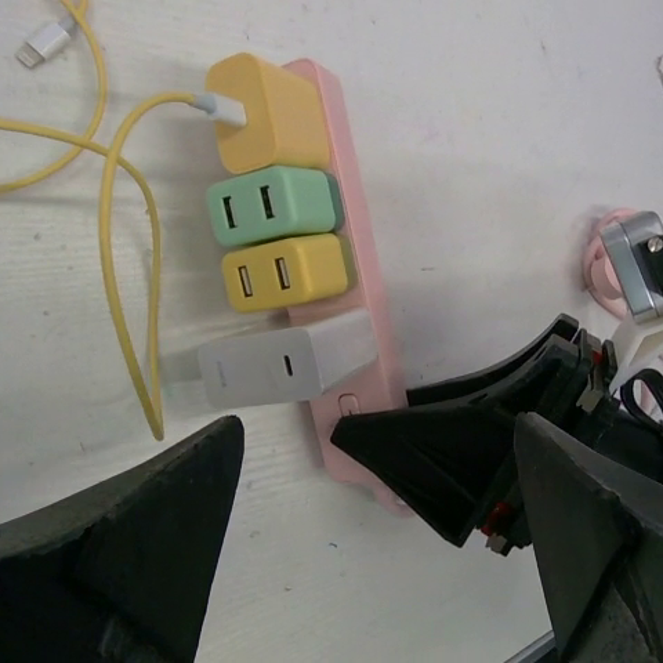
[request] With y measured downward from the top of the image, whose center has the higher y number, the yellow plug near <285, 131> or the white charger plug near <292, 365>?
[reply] The white charger plug.
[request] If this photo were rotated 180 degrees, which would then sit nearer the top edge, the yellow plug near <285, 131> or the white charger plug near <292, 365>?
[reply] The white charger plug.
